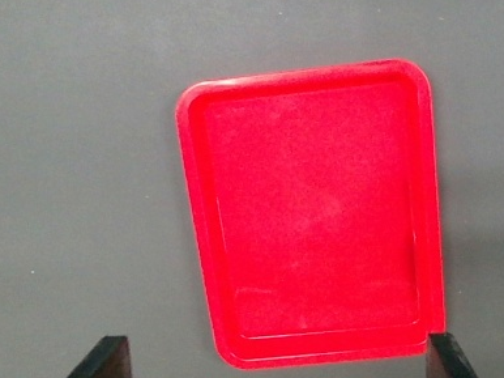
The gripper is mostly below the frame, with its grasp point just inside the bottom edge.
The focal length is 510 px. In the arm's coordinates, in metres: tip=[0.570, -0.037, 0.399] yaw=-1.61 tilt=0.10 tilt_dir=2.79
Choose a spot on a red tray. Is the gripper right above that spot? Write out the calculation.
Red tray: pixel (310, 164)
Going straight down, the gripper lands at: (314, 164)
Error right in the image ≈ -0.004 m
Error up in the image ≈ 0.001 m
Image right, in the arm's axes = (cos(yaw), sin(yaw)) = (cos(-1.61), sin(-1.61)) = (-0.039, -0.999)
Image up, in the arm's axes = (-sin(yaw), cos(yaw)) = (0.999, -0.039)
Move = error right * image right + error up * image up = -0.004 * (-0.039, -0.999) + 0.001 * (0.999, -0.039) = (0.001, 0.004) m
New position = tip + move = (0.570, -0.037) + (0.001, 0.004) = (0.571, -0.033) m
Distance to move = sqrt(0.001^2 + 0.004^2) = 0.004 m
Lined up (within 0.02 m)? 0.004 < 0.02, so yes
